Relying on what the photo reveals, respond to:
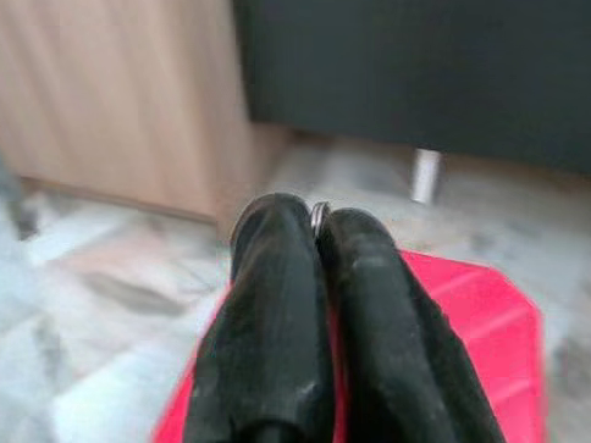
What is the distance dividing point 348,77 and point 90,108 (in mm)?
471

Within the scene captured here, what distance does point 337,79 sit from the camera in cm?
88.8

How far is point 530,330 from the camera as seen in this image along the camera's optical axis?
38.3 centimetres

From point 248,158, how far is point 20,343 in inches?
22.55

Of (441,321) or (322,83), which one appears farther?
(322,83)

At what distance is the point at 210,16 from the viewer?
817 mm

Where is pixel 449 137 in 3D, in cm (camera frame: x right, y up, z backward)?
(27.7, 15.1, -89.2)

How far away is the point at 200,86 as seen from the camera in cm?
83.1

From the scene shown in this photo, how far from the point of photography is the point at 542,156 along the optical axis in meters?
0.853

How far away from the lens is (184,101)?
0.824 meters

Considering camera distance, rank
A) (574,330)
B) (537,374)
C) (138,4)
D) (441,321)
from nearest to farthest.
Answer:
(441,321) → (537,374) → (138,4) → (574,330)

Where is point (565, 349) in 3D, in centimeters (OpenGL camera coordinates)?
(46.9, -22.3, -85.1)

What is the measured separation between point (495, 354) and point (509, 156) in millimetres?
596

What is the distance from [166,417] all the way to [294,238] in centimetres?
32.6

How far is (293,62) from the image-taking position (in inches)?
35.15

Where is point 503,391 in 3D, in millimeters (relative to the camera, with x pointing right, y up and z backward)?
(148, -121, -348)

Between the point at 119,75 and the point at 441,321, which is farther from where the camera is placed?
the point at 119,75

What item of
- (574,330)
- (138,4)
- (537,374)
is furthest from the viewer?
(574,330)

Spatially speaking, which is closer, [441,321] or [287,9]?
[441,321]

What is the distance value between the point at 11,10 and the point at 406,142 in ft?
2.319

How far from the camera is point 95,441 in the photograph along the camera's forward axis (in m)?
0.791

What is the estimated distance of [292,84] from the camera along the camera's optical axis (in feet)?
3.029

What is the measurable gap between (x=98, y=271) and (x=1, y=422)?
329mm
